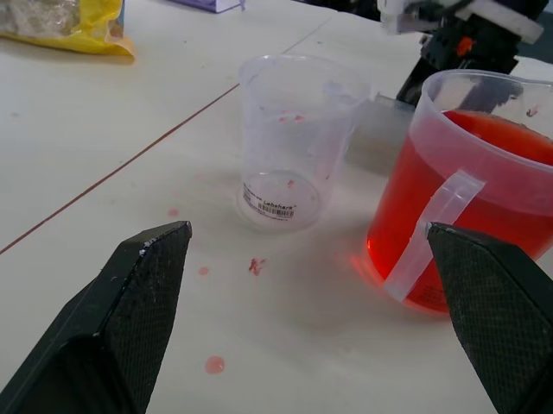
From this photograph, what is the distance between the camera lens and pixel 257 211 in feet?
0.72

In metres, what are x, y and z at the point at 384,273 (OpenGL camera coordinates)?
(0.062, -0.038, -0.198)

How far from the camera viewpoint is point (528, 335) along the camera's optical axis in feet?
0.20

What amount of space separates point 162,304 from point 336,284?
12.9cm

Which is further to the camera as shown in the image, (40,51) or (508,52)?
(40,51)

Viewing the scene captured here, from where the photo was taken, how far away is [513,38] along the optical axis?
0.24 m

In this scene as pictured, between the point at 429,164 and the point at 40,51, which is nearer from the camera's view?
the point at 429,164

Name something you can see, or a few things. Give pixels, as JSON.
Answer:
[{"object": "small clear cup", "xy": [290, 141]}]

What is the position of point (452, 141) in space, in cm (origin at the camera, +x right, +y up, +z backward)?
(7.3, 2.8, -14.1)

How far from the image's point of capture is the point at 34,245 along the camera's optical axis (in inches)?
7.24

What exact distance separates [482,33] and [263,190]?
202 millimetres

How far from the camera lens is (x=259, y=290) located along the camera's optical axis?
0.18 m

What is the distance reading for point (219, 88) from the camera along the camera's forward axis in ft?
1.14

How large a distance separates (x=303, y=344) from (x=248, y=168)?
0.11m

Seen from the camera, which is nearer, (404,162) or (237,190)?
(404,162)

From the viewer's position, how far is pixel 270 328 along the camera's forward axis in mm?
165

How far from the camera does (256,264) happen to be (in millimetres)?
194

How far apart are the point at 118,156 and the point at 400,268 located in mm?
208
